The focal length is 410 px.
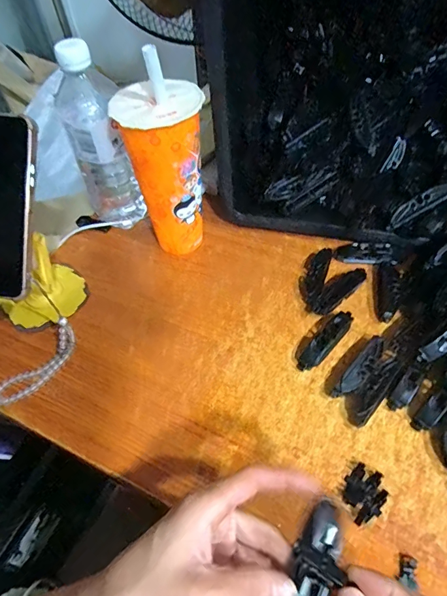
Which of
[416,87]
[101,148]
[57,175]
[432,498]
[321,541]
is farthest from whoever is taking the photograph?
[57,175]

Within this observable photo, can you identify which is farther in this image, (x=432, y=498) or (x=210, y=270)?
(x=210, y=270)

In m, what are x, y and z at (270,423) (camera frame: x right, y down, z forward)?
(0.042, 0.113, 0.369)

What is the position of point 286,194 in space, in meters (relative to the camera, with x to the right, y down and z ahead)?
(0.075, -0.123, 0.486)

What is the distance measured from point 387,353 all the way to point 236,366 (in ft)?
0.481

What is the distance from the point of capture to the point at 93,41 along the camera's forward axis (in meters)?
1.315

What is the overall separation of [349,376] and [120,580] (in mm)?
246

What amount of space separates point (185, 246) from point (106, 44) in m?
1.175

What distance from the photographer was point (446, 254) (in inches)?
16.27

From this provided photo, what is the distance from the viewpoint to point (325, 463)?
34.5cm

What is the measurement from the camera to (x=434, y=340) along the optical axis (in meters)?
0.370

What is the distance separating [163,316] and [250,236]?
15.6cm

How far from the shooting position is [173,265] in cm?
50.2

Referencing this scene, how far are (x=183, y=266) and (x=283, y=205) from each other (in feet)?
0.464

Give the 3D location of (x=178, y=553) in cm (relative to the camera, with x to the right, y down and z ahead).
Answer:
(-2.5, 13.9, 22.1)

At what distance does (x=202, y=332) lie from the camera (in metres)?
0.435

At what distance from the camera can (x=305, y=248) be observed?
50.4 centimetres

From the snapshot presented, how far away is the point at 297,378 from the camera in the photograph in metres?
0.395

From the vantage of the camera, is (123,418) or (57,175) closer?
(123,418)

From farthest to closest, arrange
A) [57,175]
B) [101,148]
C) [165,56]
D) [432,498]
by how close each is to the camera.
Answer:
[165,56]
[57,175]
[101,148]
[432,498]

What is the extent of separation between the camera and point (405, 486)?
33.0 centimetres

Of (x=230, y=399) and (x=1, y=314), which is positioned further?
(x=1, y=314)

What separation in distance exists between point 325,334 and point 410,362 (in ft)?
0.266
